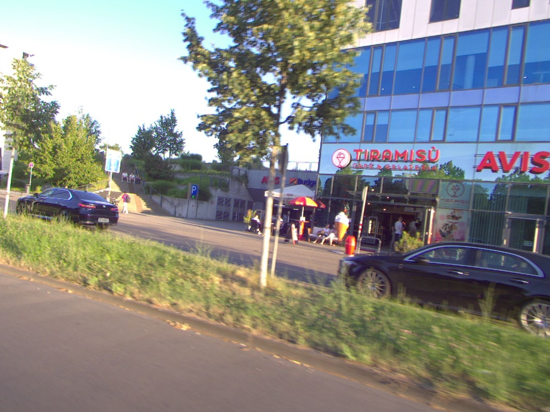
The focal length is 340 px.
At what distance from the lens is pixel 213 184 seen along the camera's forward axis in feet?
109

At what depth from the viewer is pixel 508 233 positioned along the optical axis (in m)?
15.6

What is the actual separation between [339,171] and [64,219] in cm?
1373

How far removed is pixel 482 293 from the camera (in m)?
6.21

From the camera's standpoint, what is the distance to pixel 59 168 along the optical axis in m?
30.2

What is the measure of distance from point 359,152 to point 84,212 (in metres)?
13.7

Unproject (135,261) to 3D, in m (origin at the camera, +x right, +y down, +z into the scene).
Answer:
(-2.90, 1.11, 6.87)

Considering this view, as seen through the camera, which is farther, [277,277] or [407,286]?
[277,277]

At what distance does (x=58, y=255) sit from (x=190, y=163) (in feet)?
106

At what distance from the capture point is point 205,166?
3690 centimetres

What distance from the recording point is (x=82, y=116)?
38421mm

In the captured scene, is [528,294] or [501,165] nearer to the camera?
[528,294]

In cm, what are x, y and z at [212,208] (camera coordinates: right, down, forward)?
(-601, 26, 3230)

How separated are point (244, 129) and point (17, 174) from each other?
147 ft

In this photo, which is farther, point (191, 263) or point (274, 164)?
point (191, 263)

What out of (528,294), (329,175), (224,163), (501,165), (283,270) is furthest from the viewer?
(224,163)

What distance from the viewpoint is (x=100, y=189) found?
106 ft

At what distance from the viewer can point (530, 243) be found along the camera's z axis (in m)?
15.2

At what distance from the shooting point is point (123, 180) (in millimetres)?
35138

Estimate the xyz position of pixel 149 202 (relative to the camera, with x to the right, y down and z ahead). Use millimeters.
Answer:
(-11630, -303, 30755)

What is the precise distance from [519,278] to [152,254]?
705 cm

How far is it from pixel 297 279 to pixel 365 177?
11.5 m

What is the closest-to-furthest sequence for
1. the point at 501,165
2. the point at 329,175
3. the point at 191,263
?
the point at 191,263 < the point at 501,165 < the point at 329,175
